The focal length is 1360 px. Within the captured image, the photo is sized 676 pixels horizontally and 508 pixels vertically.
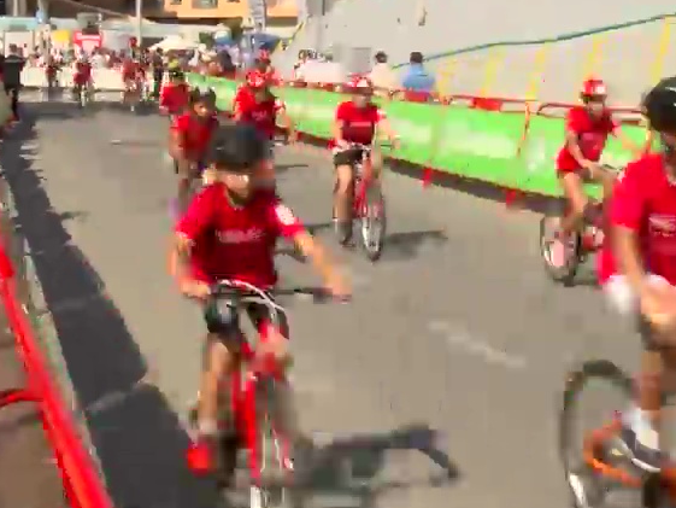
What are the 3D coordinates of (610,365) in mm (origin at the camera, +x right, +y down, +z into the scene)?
(1274, 521, 6288)

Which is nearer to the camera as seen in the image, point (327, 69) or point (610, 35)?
point (610, 35)

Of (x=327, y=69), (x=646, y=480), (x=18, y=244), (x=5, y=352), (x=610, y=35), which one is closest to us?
(x=646, y=480)

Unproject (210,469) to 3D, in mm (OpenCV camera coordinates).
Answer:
(-598, 1021, 6548)

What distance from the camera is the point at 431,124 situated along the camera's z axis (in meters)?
23.1

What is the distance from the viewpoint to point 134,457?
7762mm

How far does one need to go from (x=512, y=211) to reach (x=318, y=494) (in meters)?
12.2

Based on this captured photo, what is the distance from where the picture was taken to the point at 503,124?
782 inches

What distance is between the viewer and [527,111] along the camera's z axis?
18.7 m

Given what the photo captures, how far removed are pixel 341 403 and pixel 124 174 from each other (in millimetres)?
15773

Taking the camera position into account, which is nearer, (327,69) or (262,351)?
(262,351)

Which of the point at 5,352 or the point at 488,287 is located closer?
the point at 5,352

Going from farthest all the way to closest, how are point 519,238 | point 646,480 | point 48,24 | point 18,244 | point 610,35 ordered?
point 48,24
point 610,35
point 519,238
point 18,244
point 646,480

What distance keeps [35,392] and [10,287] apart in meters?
1.93

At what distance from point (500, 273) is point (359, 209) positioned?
1.92 m

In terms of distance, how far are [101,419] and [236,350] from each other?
244cm

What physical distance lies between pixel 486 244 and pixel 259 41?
38.8 metres

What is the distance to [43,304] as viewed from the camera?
36.7ft

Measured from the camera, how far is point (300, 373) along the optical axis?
9858mm

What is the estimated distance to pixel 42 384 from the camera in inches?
196

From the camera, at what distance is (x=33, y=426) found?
6.37 m

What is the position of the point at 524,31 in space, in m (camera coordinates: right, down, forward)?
(5.29, -6.31, 38.30)

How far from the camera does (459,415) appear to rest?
28.1 ft
